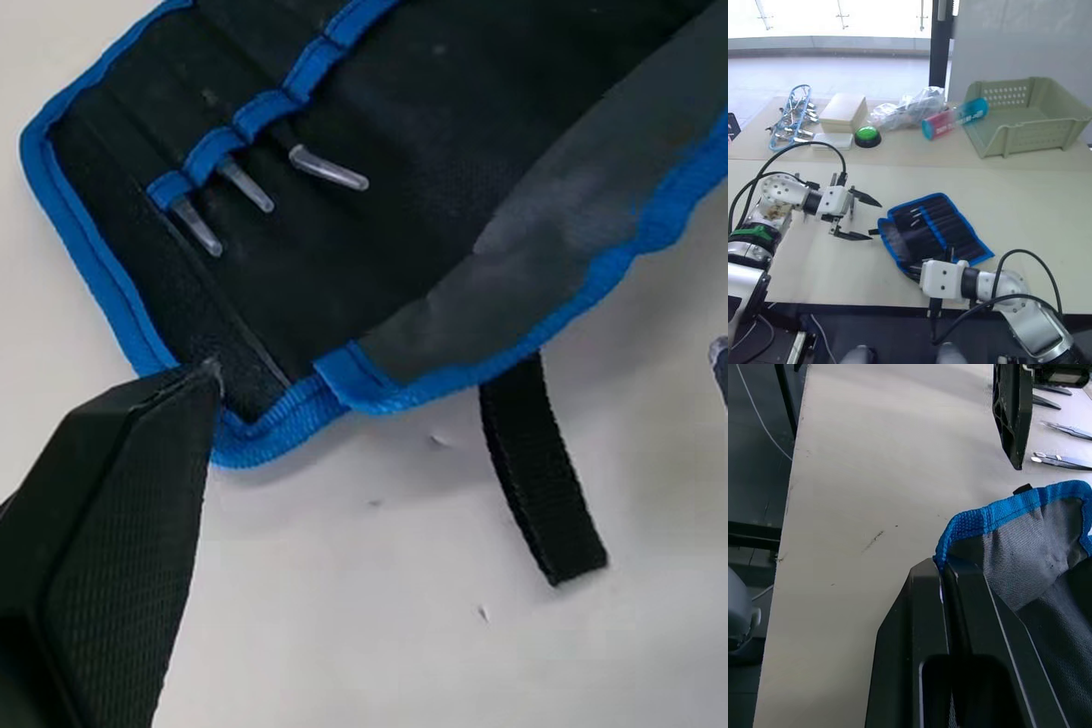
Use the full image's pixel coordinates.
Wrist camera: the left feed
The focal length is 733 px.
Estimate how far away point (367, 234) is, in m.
0.161
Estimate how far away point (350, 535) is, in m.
0.132
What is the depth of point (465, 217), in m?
0.153
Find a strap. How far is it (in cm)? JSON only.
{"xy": [545, 477], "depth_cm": 12.5}
